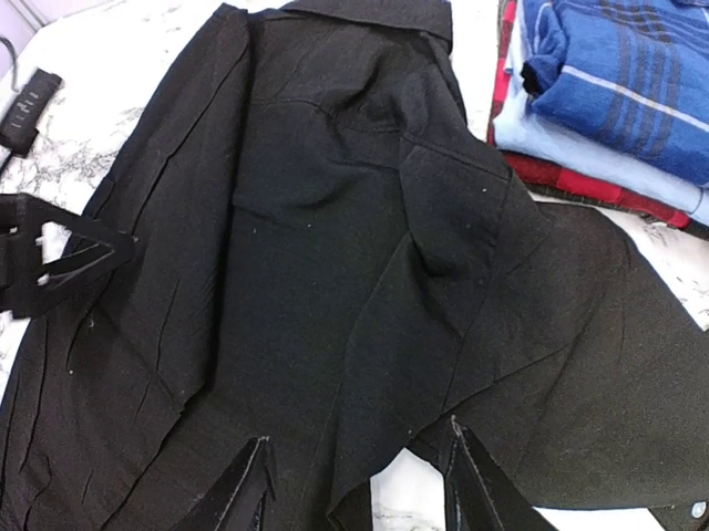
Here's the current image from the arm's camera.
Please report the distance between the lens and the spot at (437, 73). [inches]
approximately 8.6 inches
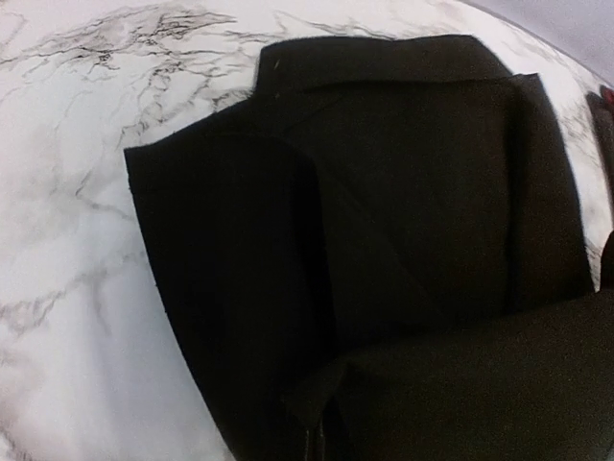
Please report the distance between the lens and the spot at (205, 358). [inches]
approximately 4.3 inches
